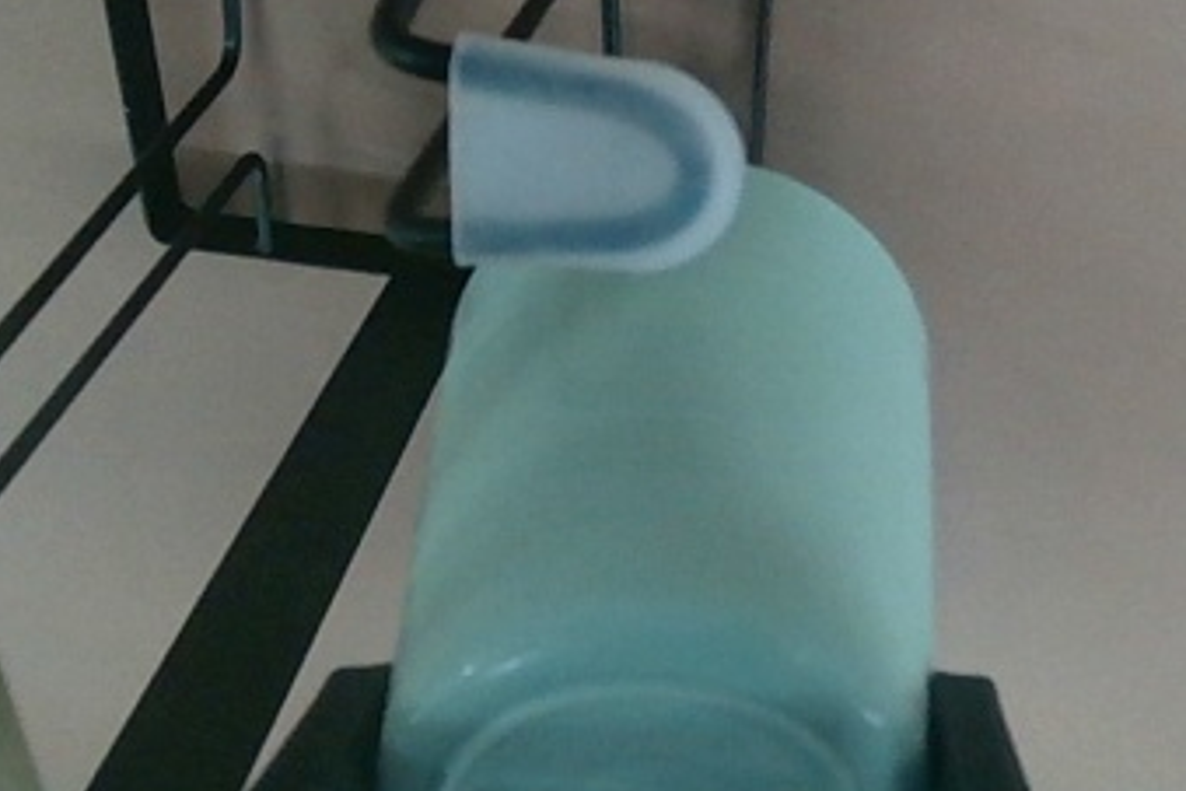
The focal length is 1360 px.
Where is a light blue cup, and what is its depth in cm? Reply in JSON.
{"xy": [655, 712], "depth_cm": 12.8}
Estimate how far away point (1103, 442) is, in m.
0.314
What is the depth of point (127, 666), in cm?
39.0
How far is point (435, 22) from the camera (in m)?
0.272
